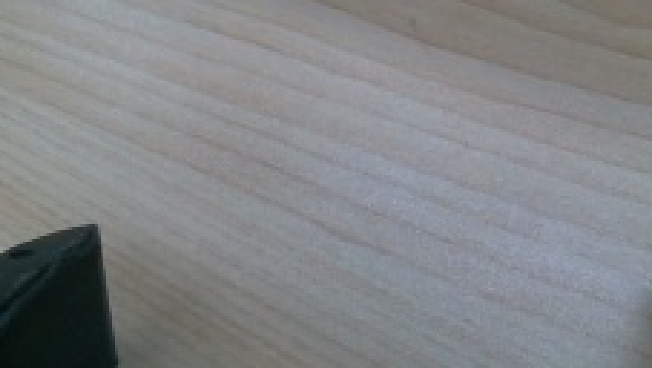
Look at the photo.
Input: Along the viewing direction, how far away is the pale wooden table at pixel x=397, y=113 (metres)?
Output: ~0.116 metres
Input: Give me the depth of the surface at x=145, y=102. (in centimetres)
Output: ~12.0 centimetres
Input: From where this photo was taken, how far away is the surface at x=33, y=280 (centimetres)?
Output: ~6.7 centimetres
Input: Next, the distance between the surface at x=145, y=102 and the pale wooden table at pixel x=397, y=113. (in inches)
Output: ~1.9 inches
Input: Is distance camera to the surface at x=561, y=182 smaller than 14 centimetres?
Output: Yes
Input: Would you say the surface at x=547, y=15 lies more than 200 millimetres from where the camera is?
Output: No
